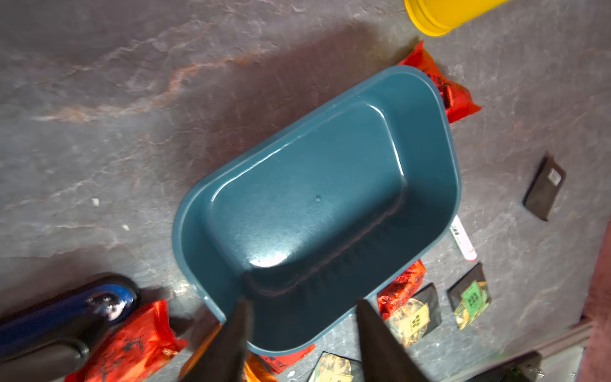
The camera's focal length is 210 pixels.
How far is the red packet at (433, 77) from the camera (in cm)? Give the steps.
Actual span: about 8.7 cm
Opposite edges: (411, 52), (467, 115)
Span in pixels = sqrt((467 - 411)^2 + (115 - 52)^2) = 84 px
Distance from the camera = focal length * actual span / span in pixels = 210 * 8.7 / 84 = 21.7 cm
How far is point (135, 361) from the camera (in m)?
0.18
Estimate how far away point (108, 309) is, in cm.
18.2
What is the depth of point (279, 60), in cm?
20.2
